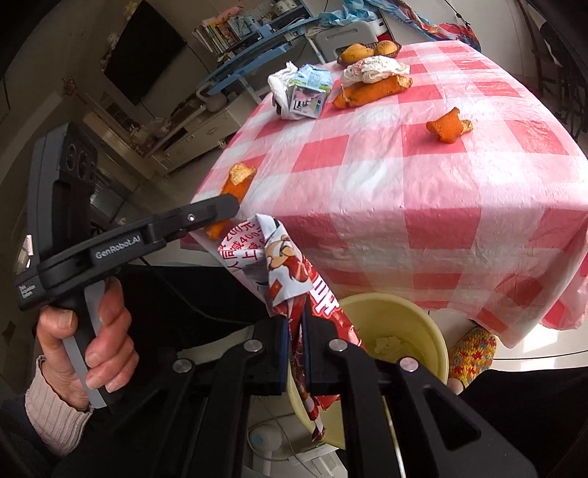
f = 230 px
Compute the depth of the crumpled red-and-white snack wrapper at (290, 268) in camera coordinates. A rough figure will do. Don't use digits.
one hundred eleven millimetres
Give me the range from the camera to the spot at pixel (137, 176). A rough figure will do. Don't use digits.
three thousand three hundred sixty-six millimetres
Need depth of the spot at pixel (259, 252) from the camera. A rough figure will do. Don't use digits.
one hundred twenty-four millimetres
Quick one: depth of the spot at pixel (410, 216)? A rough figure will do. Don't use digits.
one hundred thirty-seven millimetres
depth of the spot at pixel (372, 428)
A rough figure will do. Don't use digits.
forty-one millimetres
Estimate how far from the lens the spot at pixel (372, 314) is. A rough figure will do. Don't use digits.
three hundred twenty-nine millimetres
